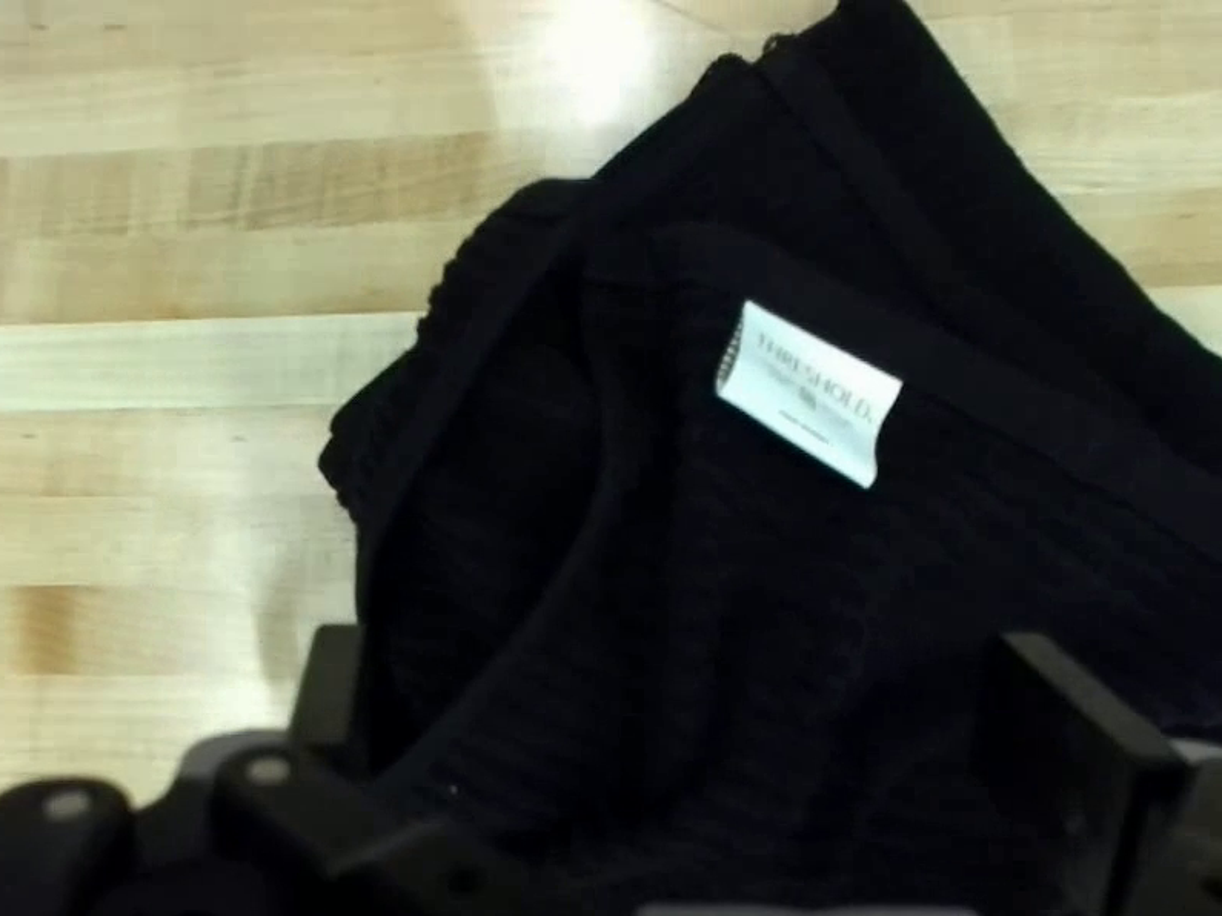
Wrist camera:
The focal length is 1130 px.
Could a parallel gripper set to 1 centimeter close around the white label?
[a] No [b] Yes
[a]
